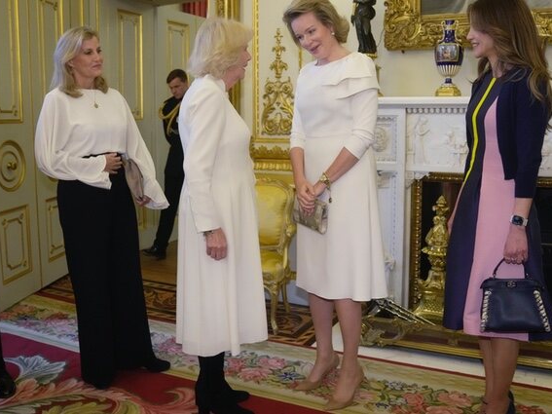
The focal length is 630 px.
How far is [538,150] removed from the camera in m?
2.06

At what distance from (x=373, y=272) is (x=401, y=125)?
1.31 meters

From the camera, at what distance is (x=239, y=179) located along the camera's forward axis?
227 centimetres

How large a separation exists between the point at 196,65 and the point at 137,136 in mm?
861

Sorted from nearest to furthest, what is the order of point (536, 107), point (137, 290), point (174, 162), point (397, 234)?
point (536, 107) → point (137, 290) → point (397, 234) → point (174, 162)

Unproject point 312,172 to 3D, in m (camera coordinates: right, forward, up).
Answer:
(0.15, 2.64, 0.14)

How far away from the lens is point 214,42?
2.21 meters

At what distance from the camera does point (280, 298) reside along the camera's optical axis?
4.38 m

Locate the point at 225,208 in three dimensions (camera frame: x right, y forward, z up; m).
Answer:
(-0.18, 2.23, -0.01)

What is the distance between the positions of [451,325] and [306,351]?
1201 mm

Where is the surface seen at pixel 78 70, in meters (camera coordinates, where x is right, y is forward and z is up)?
(-0.88, 2.82, 0.61)

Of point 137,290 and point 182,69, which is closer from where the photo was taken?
point 137,290

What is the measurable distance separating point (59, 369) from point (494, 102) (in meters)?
2.37

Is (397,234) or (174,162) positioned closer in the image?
(397,234)

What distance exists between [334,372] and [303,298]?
1.32m

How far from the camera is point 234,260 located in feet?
7.38

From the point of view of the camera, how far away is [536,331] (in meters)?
2.12

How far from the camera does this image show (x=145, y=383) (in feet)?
9.72

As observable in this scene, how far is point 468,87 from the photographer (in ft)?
12.1

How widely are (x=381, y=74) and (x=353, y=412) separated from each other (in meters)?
2.15

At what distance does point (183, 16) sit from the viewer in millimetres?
6413

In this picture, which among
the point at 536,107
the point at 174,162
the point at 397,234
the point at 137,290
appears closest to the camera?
the point at 536,107

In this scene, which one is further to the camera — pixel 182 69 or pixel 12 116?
pixel 182 69
